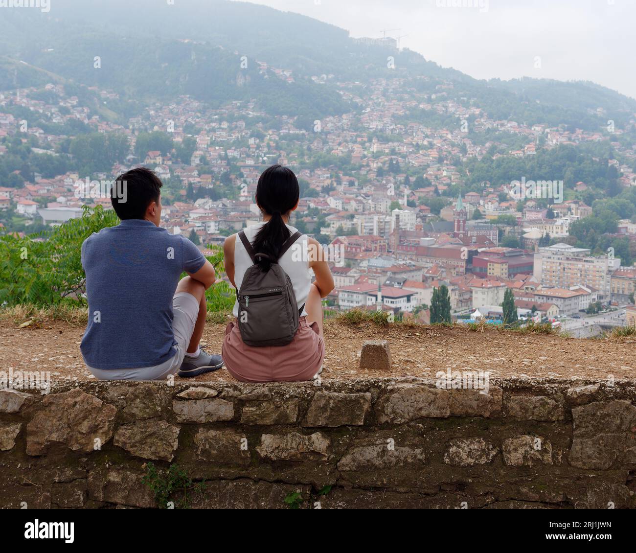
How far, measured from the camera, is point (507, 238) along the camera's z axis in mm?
34375

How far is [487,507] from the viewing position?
2027 millimetres

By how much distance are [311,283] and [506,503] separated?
108cm

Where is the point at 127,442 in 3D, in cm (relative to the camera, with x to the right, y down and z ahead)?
(-64, 56, 209)

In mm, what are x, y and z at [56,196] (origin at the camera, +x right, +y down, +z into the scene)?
(-13532, -4132, 31922)

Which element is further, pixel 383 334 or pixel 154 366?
pixel 383 334

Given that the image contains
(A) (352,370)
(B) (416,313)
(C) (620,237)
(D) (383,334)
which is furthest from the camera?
(C) (620,237)

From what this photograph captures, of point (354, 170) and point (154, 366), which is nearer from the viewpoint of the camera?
point (154, 366)

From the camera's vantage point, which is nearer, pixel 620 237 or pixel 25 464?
pixel 25 464

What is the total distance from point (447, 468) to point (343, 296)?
16787 millimetres

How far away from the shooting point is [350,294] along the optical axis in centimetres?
1919

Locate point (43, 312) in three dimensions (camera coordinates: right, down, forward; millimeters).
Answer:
(-2134, 280, 4809)

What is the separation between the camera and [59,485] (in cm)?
208

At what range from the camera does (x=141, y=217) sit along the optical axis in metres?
2.39

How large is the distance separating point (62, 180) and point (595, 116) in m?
52.5

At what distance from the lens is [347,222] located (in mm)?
35312

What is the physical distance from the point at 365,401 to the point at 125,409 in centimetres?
82

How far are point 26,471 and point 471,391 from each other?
4.99ft

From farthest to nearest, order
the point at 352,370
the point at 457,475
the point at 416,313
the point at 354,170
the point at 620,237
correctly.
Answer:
the point at 354,170 → the point at 620,237 → the point at 416,313 → the point at 352,370 → the point at 457,475

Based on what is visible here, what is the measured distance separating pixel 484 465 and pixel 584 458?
1.09ft

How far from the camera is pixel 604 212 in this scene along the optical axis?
116ft

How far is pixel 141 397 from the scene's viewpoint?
83.0 inches

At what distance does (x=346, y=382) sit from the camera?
2109 mm
